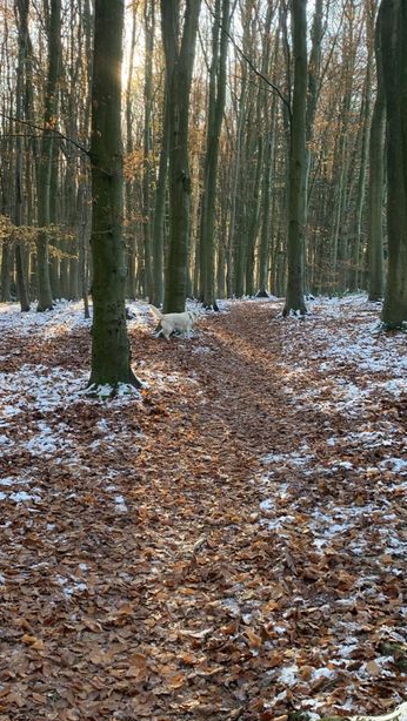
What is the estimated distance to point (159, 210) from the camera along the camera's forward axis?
20.3 meters

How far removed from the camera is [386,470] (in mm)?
6171

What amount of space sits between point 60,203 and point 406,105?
2542cm

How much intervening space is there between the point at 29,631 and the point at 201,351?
9.48 m

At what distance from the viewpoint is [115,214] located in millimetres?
8510

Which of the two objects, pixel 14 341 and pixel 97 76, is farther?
pixel 14 341

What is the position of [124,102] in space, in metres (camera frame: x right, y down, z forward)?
(-3.88, -12.61, 27.76)

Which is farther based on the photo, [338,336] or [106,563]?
[338,336]

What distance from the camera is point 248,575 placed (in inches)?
183

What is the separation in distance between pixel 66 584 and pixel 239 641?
143cm

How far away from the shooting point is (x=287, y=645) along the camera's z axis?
3.83m

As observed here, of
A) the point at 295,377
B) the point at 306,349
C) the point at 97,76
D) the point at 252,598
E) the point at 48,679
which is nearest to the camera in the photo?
the point at 48,679

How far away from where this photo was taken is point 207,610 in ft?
14.1

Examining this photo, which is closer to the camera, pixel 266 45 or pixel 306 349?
pixel 306 349

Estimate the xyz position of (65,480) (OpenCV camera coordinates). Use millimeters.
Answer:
(-1468, 1271, 6251)

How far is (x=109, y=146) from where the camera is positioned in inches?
327

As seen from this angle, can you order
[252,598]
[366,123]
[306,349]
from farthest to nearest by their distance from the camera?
[366,123] → [306,349] → [252,598]

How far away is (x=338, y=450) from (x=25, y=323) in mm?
12580

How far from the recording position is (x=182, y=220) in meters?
14.5

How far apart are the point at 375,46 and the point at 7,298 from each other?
820 inches

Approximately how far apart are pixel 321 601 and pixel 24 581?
2.20 m

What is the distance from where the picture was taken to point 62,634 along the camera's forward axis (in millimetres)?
3994

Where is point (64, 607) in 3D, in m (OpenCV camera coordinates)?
(-1.00, 1.76, 4.26)
